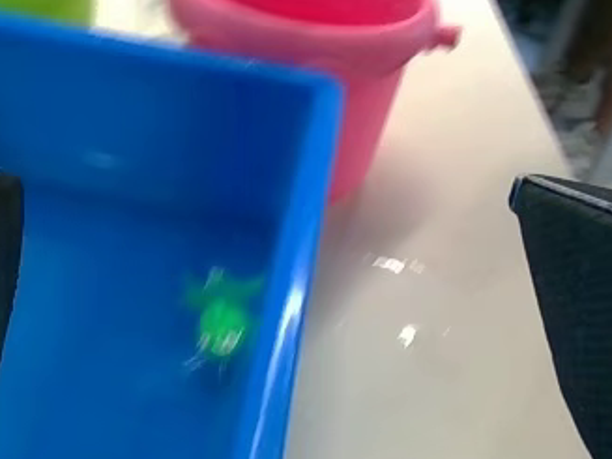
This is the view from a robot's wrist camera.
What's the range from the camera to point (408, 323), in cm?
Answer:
29.5 cm.
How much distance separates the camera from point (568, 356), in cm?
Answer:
9.2 cm.
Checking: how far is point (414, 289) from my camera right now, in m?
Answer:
0.314 m.
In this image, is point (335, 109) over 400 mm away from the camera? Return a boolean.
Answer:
False
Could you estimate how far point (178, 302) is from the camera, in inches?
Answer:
10.4 in.
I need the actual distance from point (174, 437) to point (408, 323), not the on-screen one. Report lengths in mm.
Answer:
112 mm.
